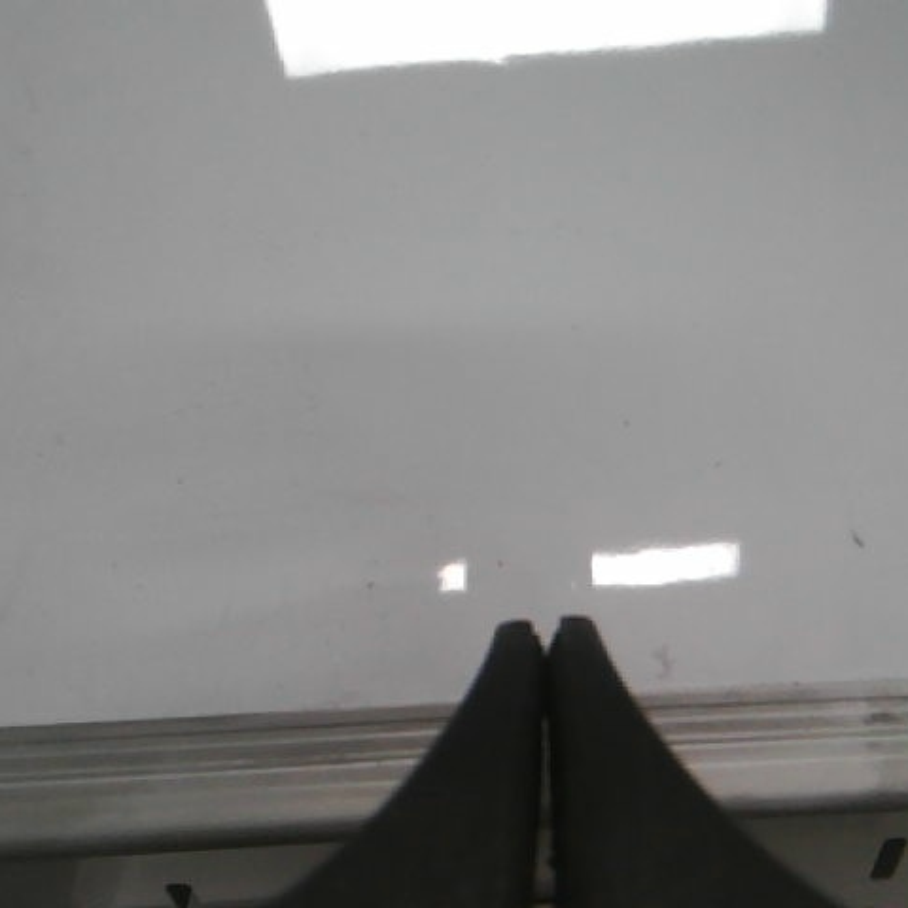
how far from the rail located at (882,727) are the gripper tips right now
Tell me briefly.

That's about 7.2cm.

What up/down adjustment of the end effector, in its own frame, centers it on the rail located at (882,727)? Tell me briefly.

Go 3.2cm down.

